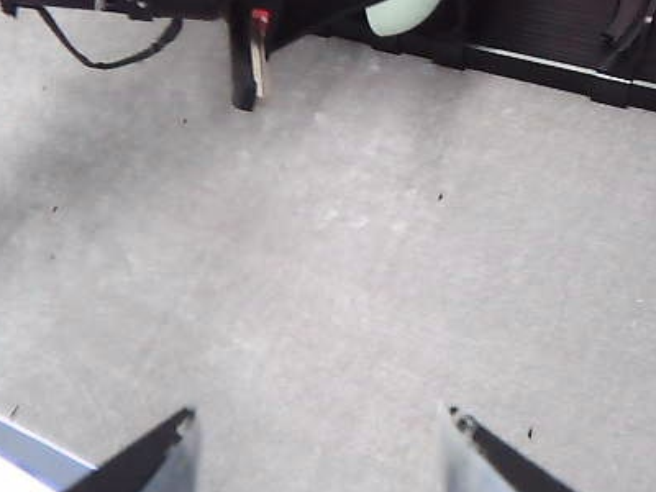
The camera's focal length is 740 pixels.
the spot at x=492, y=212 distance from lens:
48 cm
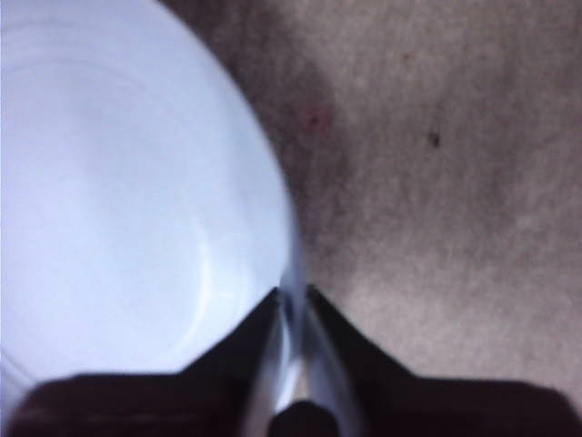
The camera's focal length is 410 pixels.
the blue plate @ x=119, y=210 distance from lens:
16 cm
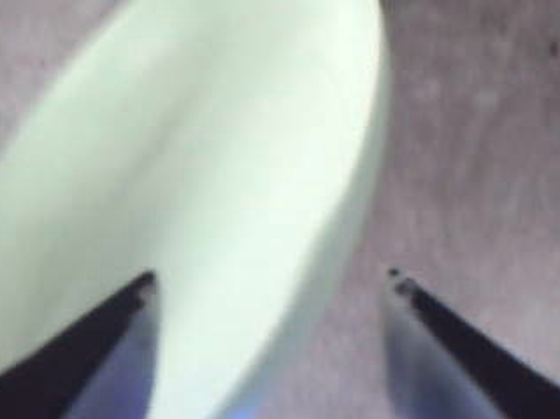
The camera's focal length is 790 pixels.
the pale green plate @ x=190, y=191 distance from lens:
30 cm
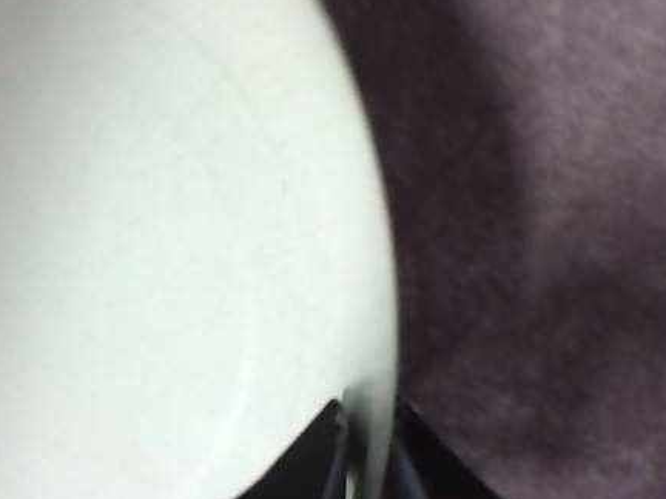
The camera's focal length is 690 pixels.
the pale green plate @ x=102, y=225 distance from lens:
15 cm
